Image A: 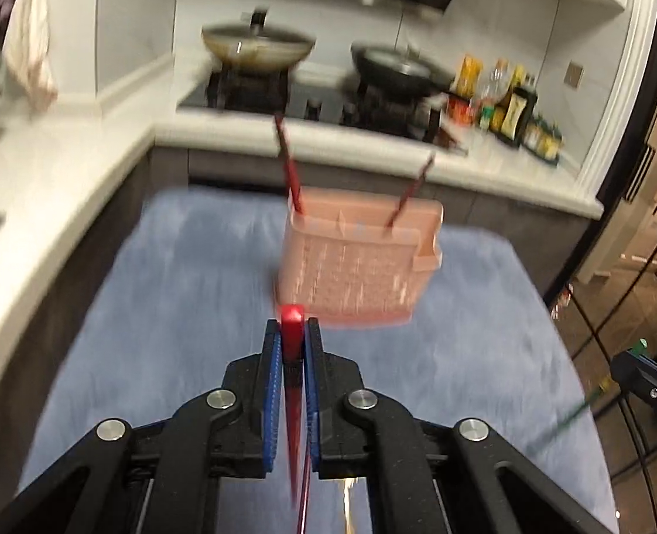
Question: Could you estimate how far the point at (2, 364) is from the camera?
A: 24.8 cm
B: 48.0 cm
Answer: A

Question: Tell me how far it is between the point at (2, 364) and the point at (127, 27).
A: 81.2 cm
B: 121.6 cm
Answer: A

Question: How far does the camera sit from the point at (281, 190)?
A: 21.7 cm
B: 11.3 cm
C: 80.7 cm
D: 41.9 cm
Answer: C

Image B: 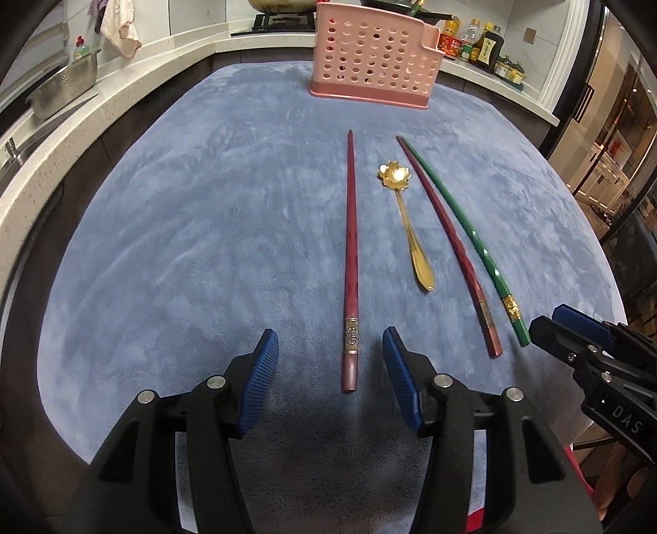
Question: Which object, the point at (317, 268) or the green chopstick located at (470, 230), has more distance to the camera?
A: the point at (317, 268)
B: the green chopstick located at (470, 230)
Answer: B

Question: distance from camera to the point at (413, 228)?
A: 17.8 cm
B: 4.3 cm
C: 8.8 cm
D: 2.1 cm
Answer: A

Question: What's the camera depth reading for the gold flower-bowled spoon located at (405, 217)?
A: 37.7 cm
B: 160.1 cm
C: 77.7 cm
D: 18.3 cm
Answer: D

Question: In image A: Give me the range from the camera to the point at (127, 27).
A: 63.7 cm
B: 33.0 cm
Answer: A

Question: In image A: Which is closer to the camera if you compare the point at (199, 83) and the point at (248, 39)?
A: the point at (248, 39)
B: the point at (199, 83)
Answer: A

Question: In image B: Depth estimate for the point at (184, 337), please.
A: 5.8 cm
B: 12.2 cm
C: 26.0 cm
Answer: B

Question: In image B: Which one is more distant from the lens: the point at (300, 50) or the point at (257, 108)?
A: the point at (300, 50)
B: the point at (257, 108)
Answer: A

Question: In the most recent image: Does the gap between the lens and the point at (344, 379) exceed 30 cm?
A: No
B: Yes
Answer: A

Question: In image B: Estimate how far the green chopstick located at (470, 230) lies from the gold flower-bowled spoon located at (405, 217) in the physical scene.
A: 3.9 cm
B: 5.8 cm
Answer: B

